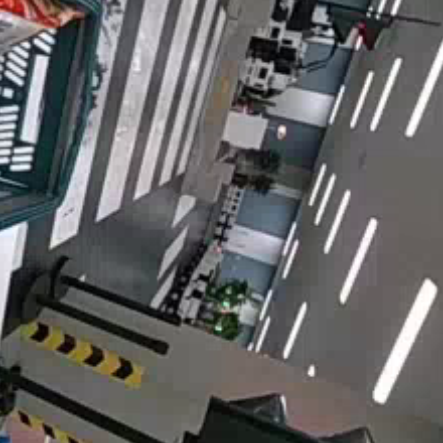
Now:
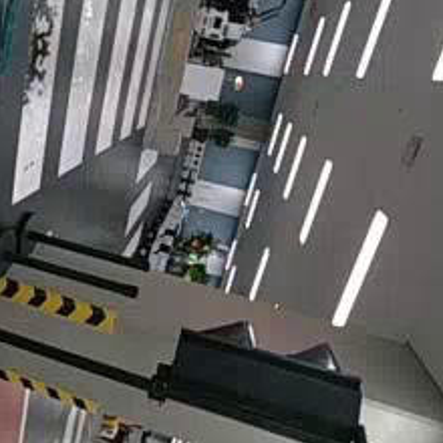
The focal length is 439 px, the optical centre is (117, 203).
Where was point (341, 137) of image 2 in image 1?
[388, 196]
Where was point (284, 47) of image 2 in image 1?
[330, 97]
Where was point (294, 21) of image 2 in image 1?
[342, 70]
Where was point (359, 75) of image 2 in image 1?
[408, 133]
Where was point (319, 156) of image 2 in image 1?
[363, 212]
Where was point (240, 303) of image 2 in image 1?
[272, 366]
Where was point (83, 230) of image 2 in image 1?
[116, 274]
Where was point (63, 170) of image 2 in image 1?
[101, 216]
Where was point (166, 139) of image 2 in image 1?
[206, 188]
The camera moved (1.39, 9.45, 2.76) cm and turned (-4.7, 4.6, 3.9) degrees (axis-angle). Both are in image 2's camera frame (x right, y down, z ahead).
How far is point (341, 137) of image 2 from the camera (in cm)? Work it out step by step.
Same point in image 1: (388, 196)
Lens distortion: small
With the camera's turn undone = (388, 196) rotated by (4.7, -4.6, -3.9) degrees = (341, 144)
Disparity in y = 144 − 137 = 7 px, too small to triangulate
Estimated depth ≈ 590.9 cm
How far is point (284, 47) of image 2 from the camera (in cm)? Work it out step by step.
Same point in image 1: (330, 97)
Lens distortion: small
With the camera's turn undone = (330, 97) rotated by (4.7, -4.6, -3.9) degrees = (284, 49)
Disparity in y = 49 − 47 = 2 px, too small to triangulate
Estimated depth ≈ 1436.6 cm
